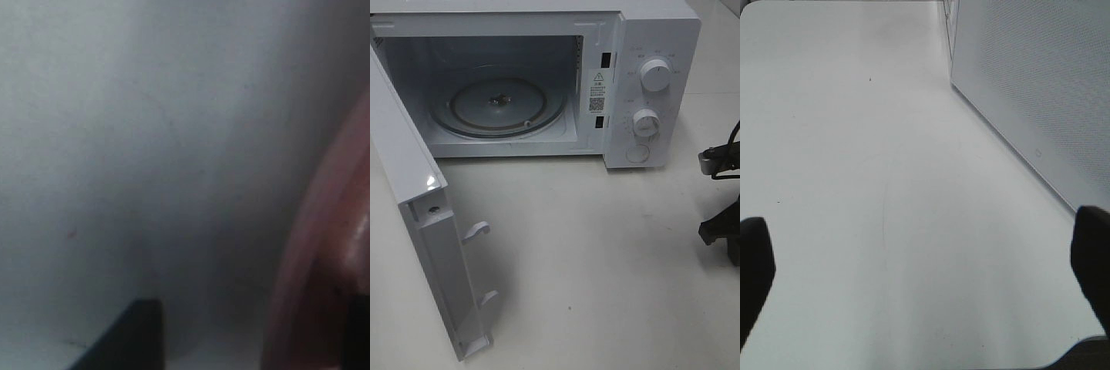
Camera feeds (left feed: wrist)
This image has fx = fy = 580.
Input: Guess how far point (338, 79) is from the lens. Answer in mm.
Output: 117mm.
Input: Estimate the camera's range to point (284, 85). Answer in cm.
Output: 11.7cm.
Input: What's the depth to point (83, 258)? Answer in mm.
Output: 129mm.
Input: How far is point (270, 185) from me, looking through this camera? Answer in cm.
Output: 12.4cm.
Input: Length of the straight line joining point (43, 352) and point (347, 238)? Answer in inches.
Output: 2.9in.
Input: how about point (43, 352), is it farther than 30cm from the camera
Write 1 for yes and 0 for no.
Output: 0
